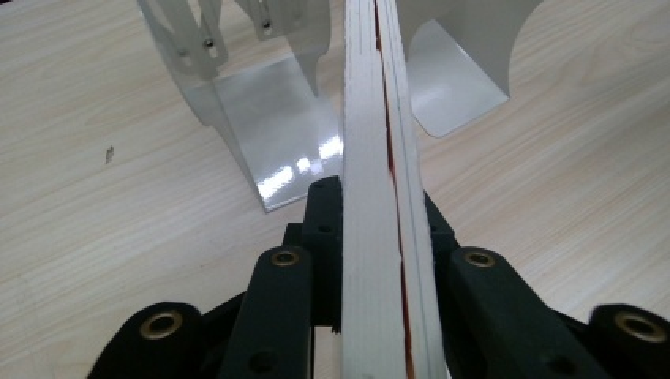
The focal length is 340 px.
> Q: distance between the white metal expanding book rack at <269, 135> and point <582, 248>?
The distance is about 254 mm.
> depth of the white metal expanding book rack at <269, 135>
It's roughly 283 mm from the lens.
> Tell me if point <218, 258> is beyond 100 mm from the camera.
yes
> depth from camera for point <639, 133>
The camera is 289 mm from point <639, 133>.
> How far would I have to move to get from point <68, 195> to point <252, 313> in a straight line?
279 mm or so.
